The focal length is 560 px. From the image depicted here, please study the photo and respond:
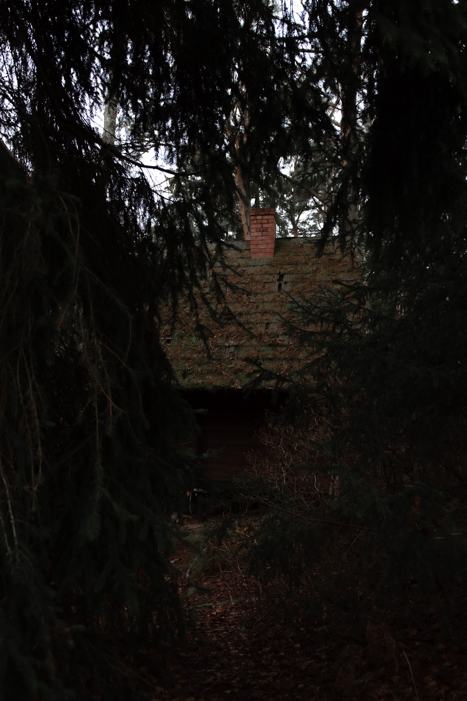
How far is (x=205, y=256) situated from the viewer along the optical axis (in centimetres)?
413

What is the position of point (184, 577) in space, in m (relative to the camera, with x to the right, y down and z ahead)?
(-0.60, 2.78, 6.81)

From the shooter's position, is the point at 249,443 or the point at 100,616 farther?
the point at 249,443

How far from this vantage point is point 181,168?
4.13 m

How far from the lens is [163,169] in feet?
12.3

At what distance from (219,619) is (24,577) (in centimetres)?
438

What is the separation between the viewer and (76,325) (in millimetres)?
2652

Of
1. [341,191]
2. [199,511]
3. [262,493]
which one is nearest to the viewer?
[341,191]

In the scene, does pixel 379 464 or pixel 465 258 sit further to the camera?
pixel 379 464

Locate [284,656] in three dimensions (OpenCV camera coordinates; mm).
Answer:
(410, 2463, 4480)

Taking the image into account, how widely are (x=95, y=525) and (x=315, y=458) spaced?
459 centimetres

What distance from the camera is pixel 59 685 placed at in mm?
1817

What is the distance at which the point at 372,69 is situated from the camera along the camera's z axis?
3381 mm

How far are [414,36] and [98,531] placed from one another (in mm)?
2515

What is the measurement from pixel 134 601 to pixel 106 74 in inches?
136

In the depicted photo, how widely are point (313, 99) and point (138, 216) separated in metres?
1.45

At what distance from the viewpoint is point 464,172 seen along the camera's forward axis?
3.61 meters

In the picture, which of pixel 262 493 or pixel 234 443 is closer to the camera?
pixel 262 493

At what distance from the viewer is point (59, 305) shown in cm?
225

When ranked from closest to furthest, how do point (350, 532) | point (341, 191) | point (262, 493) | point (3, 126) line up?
point (3, 126) → point (341, 191) → point (350, 532) → point (262, 493)

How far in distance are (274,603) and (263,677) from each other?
1499 millimetres

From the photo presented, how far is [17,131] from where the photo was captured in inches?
122

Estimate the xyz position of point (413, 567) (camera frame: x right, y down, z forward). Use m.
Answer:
(1.09, 1.32, 3.37)
